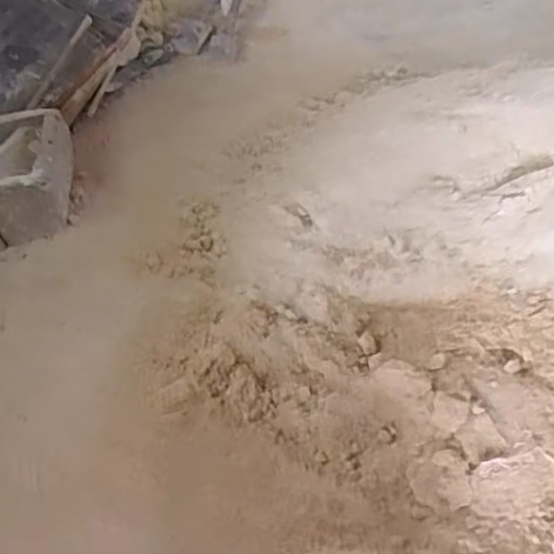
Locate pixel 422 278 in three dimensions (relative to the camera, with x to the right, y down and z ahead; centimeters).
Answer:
(15.9, 0.0, 75.2)

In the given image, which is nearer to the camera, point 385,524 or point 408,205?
point 385,524

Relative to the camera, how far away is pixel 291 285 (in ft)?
2.53

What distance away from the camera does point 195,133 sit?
43.06 inches

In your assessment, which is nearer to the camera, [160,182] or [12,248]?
[12,248]

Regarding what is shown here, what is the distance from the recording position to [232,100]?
3.710ft

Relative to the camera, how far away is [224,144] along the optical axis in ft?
3.39

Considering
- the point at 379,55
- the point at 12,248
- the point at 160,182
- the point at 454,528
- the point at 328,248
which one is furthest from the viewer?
the point at 379,55

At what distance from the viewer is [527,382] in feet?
2.23

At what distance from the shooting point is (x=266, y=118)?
42.23 inches

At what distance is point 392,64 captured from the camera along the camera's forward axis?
1.14 m

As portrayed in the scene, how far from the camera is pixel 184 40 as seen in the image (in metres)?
1.21

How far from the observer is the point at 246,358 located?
2.470 ft

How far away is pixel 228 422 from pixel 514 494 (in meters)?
0.28

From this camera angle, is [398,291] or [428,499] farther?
[398,291]

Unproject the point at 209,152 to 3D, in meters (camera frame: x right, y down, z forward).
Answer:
(-0.103, -0.192, 1.023)

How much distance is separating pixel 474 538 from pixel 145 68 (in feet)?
2.94

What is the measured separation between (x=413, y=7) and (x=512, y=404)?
0.85 m

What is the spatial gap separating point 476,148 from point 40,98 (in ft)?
2.08

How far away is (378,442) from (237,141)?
0.52 metres

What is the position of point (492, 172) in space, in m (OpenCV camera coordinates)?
(0.229, -0.113, 0.734)

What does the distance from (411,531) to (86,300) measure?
0.45 metres

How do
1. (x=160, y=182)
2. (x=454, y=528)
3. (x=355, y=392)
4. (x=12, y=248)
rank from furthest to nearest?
(x=160, y=182), (x=12, y=248), (x=355, y=392), (x=454, y=528)
